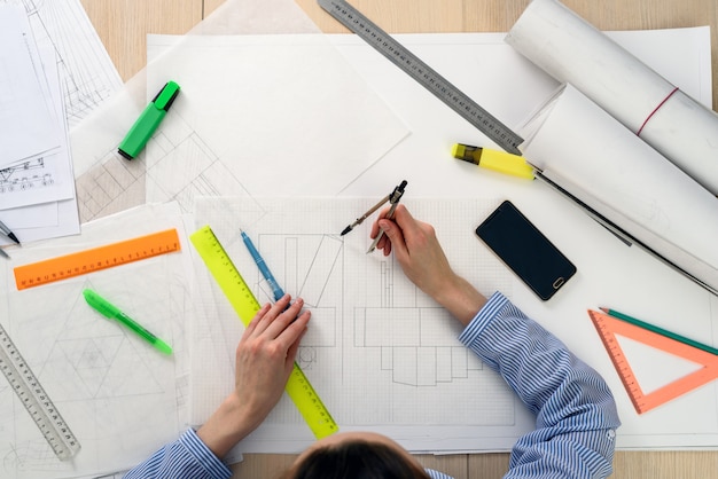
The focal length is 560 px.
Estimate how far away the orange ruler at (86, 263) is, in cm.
91.5
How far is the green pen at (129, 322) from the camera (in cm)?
90.3
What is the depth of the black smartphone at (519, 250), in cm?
92.1
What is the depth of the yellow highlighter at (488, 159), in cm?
91.8
